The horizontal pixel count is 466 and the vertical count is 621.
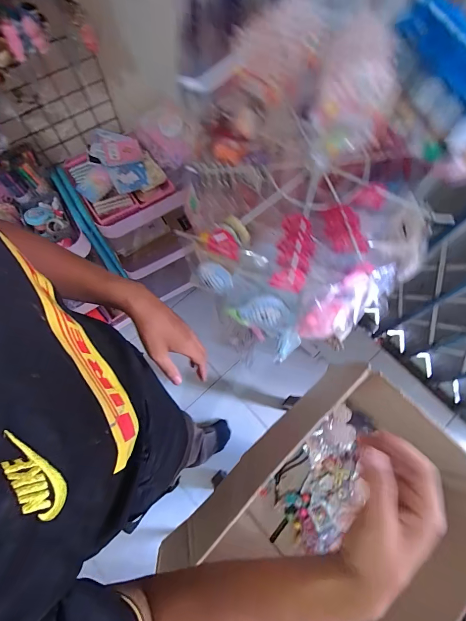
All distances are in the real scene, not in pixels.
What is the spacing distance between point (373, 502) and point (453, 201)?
762mm

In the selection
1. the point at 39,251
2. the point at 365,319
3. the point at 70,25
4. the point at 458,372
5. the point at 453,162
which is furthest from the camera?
the point at 365,319

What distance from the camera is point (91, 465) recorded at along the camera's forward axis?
0.237 metres

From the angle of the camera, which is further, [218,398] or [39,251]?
[218,398]

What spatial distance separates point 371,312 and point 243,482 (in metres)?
1.064

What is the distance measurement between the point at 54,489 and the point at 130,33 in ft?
2.996

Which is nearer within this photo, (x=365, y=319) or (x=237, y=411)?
(x=237, y=411)

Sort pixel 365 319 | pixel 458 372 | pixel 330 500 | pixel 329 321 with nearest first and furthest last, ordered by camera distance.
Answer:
pixel 329 321, pixel 330 500, pixel 458 372, pixel 365 319

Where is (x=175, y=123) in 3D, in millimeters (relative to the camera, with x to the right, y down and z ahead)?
(-152, -492, 848)

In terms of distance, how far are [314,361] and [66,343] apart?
3.924 ft

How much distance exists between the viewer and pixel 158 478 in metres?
0.492

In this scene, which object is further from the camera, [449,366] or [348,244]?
[449,366]

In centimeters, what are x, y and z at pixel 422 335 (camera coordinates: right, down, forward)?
(77.4, 10.2, 131.7)

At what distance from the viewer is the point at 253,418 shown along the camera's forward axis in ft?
4.373

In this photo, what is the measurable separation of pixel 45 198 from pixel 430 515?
1018 millimetres

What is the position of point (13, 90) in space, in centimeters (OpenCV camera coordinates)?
(-48.1, -48.2, 70.7)

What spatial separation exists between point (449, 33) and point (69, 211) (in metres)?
0.878

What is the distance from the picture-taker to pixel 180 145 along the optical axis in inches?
33.28

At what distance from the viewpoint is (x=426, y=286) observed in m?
1.054

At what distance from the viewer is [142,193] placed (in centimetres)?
86.8

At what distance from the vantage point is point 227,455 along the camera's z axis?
1283 millimetres

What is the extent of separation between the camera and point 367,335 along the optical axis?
4.900 ft

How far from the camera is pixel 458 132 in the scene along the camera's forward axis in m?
0.223
